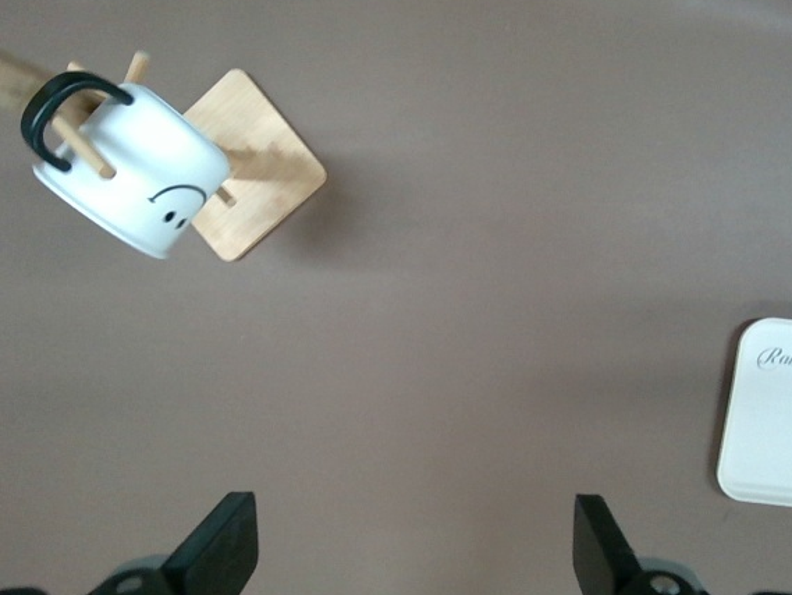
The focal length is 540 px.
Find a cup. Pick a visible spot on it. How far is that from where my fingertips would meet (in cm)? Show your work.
Where the fingertips would meet: at (416, 523), depth ≈ 16.4 cm
Cup: at (169, 166), depth ≈ 34.2 cm
Forward = object depth - fingertip depth = 34.2 - 16.4 = 17.8 cm
Right of the fingertips ≈ -16.9 cm
Down from the fingertips ≈ -16.0 cm
Straight-line distance = sqrt(forward^2 + right^2 + down^2) = sqrt(17.8^2 + (-16.9)^2 + (-16.0)^2) = 29.3 cm
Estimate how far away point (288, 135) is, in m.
0.60
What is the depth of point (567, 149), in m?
0.61
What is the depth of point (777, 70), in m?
0.59
